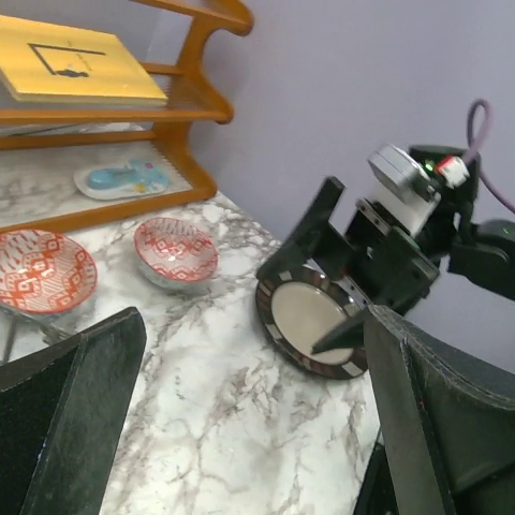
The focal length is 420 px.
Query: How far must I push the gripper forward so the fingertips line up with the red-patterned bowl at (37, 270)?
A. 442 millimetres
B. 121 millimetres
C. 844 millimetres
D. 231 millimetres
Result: D. 231 millimetres
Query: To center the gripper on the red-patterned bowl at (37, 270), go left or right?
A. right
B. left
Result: B. left
